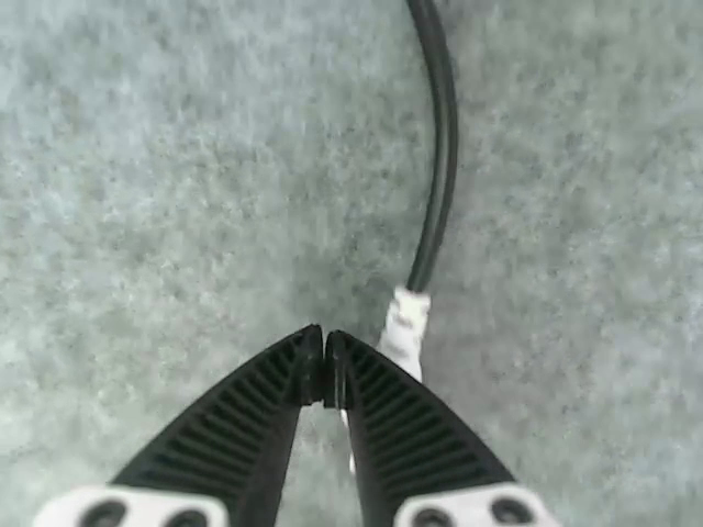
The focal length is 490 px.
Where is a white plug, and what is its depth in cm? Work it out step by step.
Position in the image: (409, 310)
Edge pixels: (382, 330), (422, 335)
Apparent size = sqrt((422 - 382)^2 + (335 - 330)^2) = 40 px
Physical size: about 1.0 cm
Distance = focal length * physical size / apparent size = 490 * 1.0 / 40 = 12.2 cm
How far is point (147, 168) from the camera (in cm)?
11.2
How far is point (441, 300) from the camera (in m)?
0.12
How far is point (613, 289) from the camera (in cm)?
12.2
